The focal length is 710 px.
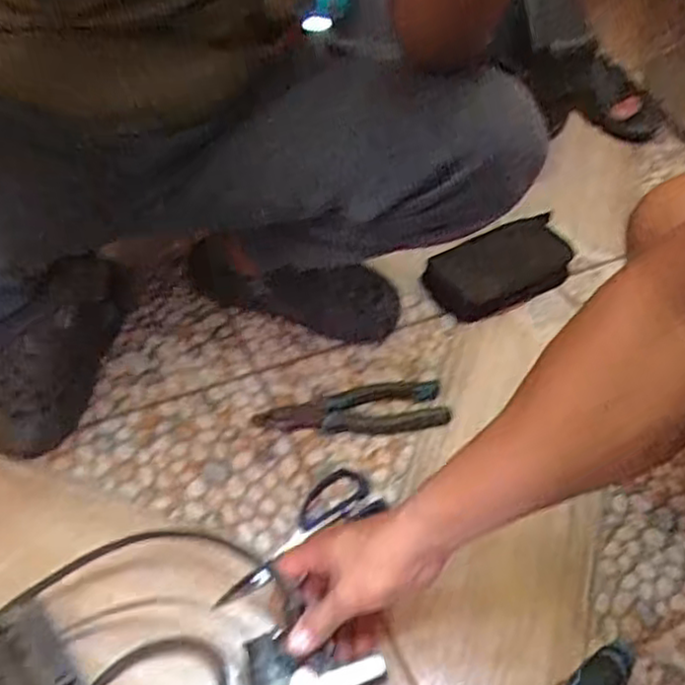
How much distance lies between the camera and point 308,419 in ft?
2.364

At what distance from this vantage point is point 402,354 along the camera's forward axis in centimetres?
80.2

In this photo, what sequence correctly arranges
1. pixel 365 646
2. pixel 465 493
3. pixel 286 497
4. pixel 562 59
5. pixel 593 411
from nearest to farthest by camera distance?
pixel 593 411 < pixel 465 493 < pixel 365 646 < pixel 286 497 < pixel 562 59

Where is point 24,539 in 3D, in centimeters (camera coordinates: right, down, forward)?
(-27.5, 17.0, 61.3)

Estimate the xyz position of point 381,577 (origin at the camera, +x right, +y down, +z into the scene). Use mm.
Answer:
(27, 165, 496)

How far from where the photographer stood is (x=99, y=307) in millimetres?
729

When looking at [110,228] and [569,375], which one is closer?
[569,375]

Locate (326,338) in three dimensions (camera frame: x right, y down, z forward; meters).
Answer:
(-0.018, -0.005, 0.803)

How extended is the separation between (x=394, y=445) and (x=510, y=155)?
0.326 metres

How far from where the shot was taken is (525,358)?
797 millimetres

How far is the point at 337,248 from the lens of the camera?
0.637 meters

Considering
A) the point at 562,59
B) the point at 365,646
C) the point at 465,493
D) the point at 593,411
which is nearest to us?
the point at 593,411

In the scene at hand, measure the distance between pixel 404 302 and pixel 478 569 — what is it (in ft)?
1.098

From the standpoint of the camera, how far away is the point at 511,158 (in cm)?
51.6

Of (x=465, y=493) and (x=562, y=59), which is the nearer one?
(x=465, y=493)

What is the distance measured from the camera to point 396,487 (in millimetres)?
689

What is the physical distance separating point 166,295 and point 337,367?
0.718 feet

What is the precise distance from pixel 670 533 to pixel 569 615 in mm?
140

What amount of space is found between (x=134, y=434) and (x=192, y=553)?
0.145 m

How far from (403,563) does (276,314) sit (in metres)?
0.377

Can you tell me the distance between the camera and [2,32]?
54.9cm

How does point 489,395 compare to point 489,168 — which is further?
point 489,395

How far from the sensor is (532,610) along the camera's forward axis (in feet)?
2.042
